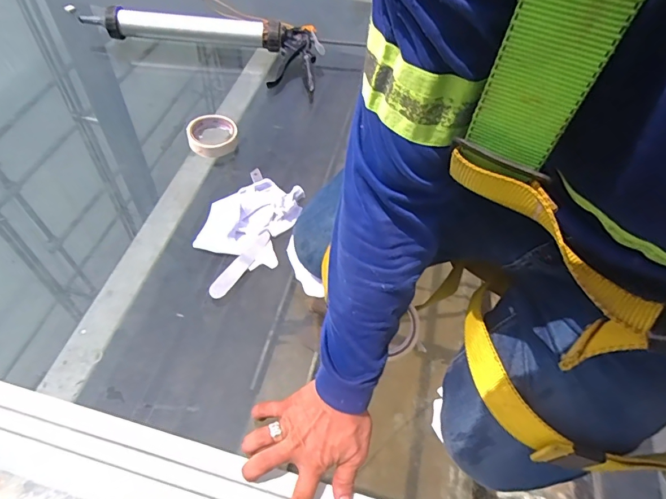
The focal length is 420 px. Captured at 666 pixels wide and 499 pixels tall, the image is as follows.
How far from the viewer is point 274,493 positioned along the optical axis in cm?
47.4

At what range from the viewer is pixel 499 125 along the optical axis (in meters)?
0.232

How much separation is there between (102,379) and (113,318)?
64.8 cm

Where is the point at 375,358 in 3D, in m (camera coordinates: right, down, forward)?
(0.042, 0.111, 0.432)

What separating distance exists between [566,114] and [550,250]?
0.245 meters

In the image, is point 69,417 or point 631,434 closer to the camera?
point 631,434

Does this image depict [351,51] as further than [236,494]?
Yes

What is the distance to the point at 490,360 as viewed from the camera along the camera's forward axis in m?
0.430

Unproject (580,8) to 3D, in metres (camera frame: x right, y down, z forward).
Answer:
(0.102, -0.099, 0.179)

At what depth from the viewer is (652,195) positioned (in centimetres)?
23.8

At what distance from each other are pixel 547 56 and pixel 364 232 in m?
0.182

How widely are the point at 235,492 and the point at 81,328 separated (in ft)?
2.614

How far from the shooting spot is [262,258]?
2.143 feet

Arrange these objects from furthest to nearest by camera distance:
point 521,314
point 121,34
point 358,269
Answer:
point 121,34, point 521,314, point 358,269

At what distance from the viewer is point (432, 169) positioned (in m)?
0.299

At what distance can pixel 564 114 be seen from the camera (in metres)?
0.213

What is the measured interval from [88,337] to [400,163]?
1.051m

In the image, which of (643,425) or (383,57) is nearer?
(383,57)

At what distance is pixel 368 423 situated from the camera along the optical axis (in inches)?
18.47

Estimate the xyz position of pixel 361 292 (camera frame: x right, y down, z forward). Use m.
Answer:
(0.025, 0.039, 0.383)

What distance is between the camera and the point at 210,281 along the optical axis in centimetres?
62.8

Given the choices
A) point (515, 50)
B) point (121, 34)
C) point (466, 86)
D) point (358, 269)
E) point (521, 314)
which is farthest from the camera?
point (121, 34)

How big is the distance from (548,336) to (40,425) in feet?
1.895
